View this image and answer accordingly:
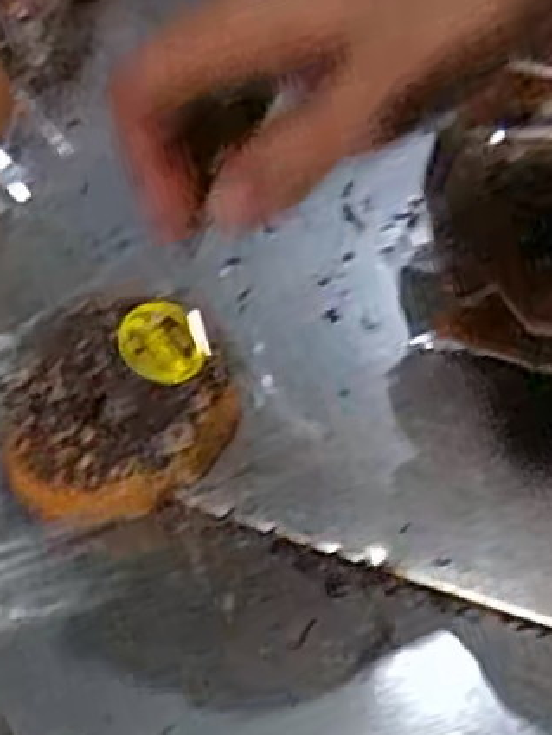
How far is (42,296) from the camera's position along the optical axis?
0.542 m

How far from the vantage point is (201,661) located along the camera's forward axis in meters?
0.427

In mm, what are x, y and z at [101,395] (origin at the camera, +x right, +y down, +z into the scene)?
(-73, 13, 459)

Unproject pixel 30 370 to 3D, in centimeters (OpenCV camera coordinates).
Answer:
(-10.4, 0.3, 46.9)

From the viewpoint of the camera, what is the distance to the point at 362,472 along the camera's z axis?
46.6 centimetres

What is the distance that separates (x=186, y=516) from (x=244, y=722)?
0.095 meters

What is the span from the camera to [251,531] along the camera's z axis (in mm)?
457

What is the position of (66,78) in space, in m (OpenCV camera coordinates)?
(-0.105, -0.143, 0.586)

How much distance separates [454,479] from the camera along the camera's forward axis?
18.10 inches

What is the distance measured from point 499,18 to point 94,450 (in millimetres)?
231

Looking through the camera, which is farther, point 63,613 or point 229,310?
point 229,310

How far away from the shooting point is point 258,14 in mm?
323

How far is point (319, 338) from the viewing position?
49.6 centimetres

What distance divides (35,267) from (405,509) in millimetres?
218

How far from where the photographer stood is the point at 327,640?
428 mm

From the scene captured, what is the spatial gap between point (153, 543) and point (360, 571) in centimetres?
9.0

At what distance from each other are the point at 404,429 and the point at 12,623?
18.7 centimetres

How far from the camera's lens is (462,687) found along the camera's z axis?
412mm

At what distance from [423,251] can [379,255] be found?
0.020m
